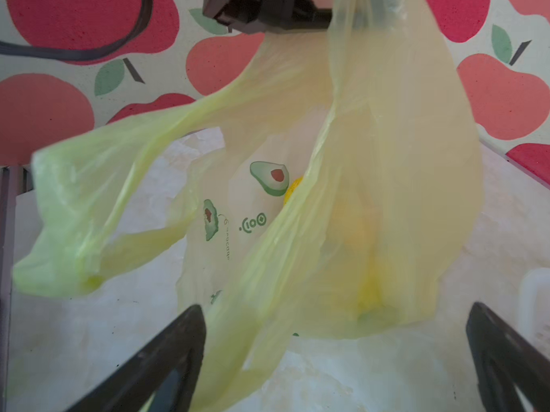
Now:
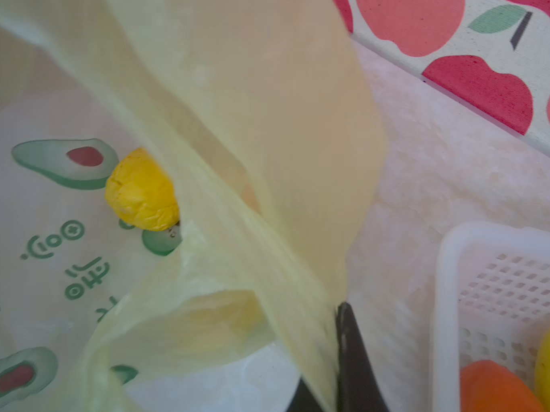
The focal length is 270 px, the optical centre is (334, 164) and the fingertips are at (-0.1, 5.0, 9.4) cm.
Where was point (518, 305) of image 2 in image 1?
out of view
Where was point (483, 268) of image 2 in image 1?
out of view
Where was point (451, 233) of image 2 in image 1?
[528, 275]
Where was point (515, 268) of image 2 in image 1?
out of view
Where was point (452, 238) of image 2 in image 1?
[529, 278]
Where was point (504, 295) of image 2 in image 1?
out of view
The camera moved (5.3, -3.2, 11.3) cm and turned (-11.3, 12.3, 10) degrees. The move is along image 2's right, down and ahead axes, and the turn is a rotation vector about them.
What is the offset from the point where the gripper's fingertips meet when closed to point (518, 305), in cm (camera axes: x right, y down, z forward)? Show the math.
Same point in image 1: out of view, so can't triangulate
Estimated depth ≈ 23.2 cm
Right of the camera ≈ 15.8 cm
Down from the camera ≈ 11.4 cm
Offset = (right, down, depth) - fingertips = (15.8, 11.4, 23.2) - (-0.1, 5.0, 9.4) = (15.9, 6.4, 13.8) cm
Between the fingers? no
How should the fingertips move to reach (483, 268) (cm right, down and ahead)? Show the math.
Same point in image 1: out of view, so can't triangulate
Estimated depth ≈ 20.8 cm
Right of the camera ≈ 11.4 cm
Down from the camera ≈ 7.5 cm
Offset = (right, down, depth) - fingertips = (11.4, 7.5, 20.8) - (-0.1, 5.0, 9.4) = (11.5, 2.5, 11.4) cm
Between the fingers? no
